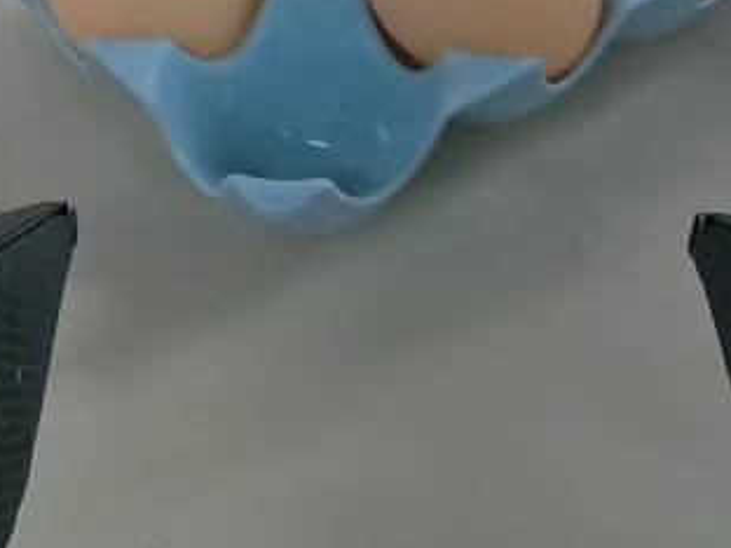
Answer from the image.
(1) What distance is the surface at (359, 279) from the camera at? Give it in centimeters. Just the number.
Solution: 17.7
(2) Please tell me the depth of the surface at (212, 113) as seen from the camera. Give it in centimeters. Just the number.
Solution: 17.3
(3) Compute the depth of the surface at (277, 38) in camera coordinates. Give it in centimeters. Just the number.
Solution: 17.6
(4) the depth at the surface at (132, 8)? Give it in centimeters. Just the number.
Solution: 16.9
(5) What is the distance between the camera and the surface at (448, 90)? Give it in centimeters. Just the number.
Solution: 15.9
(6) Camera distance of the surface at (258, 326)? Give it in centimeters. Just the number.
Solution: 16.9
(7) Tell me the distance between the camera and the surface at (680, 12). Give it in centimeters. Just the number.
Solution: 19.3
